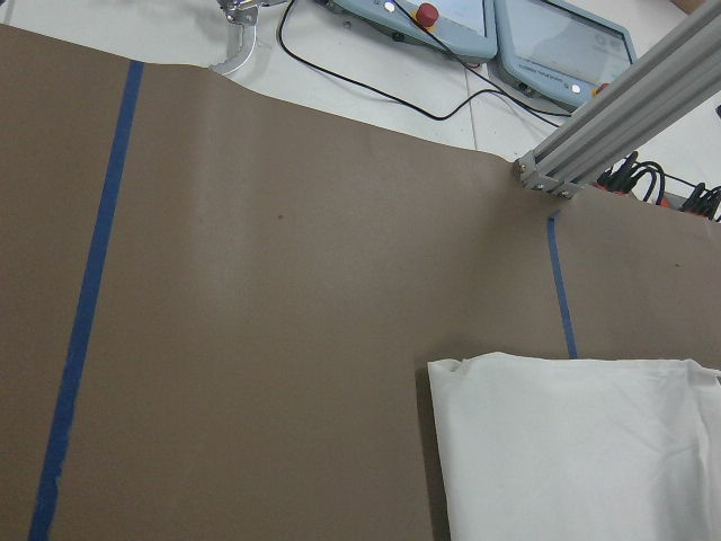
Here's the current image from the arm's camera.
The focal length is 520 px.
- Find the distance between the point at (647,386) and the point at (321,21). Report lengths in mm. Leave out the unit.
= 562
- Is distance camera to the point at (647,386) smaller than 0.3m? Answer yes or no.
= No
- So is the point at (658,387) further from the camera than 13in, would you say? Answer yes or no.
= Yes
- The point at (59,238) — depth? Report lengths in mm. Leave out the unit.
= 336
